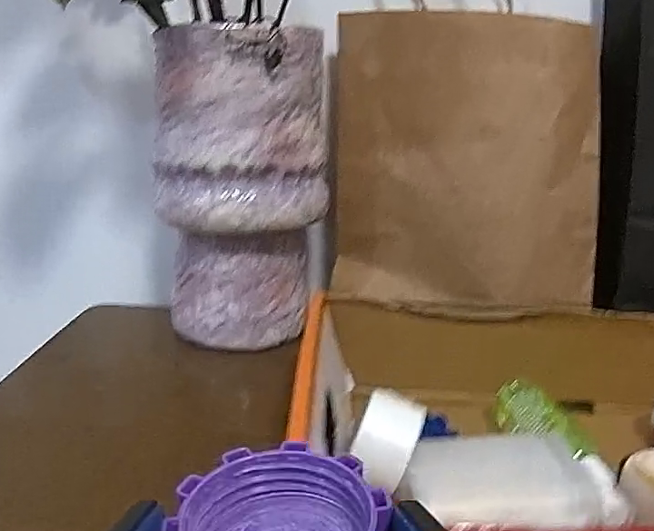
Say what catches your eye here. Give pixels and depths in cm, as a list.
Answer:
- tape roll (387, 436): 28.4 cm
- brown table (67, 433): 37.1 cm

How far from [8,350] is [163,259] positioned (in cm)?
21.0

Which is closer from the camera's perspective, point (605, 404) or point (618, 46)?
point (605, 404)

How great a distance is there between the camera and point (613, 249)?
0.471m

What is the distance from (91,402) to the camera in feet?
1.357

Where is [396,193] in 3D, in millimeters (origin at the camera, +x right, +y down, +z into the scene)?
(53, -55, 513)

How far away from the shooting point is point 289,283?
511mm

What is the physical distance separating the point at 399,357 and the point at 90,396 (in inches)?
7.98

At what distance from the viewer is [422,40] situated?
493 mm

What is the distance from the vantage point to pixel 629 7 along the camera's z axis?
44.8 centimetres

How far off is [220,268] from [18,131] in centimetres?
27.3

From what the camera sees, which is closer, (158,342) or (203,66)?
(203,66)

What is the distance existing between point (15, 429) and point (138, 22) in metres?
0.366

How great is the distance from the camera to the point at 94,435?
373mm

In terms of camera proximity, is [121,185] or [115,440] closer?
[115,440]

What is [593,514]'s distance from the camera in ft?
0.838

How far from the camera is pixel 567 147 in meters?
0.479

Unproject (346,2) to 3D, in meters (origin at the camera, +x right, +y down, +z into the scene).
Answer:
(0.018, -0.220, 0.536)
